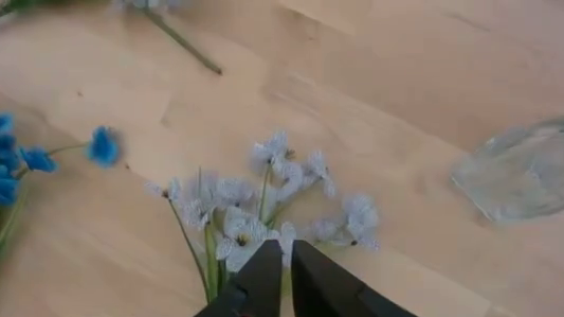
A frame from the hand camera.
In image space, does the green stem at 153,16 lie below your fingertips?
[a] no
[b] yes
a
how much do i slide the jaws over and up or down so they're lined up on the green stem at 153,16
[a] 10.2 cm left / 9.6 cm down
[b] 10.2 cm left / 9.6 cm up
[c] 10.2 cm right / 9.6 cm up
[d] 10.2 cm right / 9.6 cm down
b
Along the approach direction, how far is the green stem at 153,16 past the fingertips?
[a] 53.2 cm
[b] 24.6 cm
b
